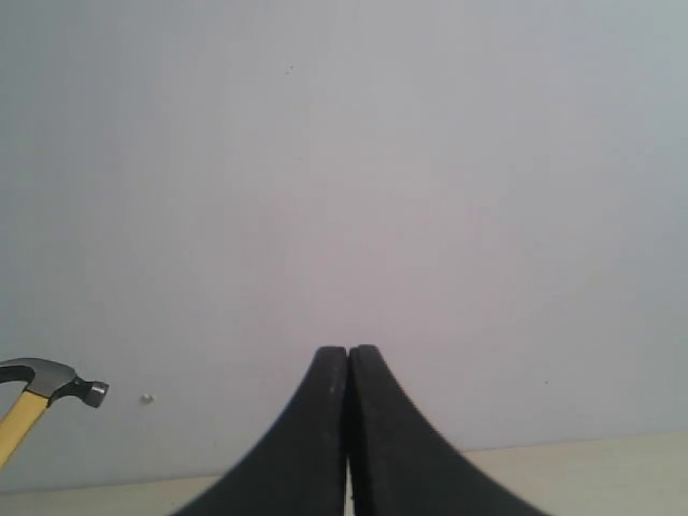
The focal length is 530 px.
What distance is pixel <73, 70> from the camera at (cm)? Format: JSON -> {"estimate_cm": 61.6}
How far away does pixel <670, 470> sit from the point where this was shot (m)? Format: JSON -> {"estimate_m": 0.576}
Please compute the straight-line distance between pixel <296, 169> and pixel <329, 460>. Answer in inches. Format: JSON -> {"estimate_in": 22.1}
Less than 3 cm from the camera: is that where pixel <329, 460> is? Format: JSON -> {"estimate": false}
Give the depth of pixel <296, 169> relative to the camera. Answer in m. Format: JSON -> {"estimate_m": 0.620}
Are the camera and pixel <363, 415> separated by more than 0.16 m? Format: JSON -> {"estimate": false}
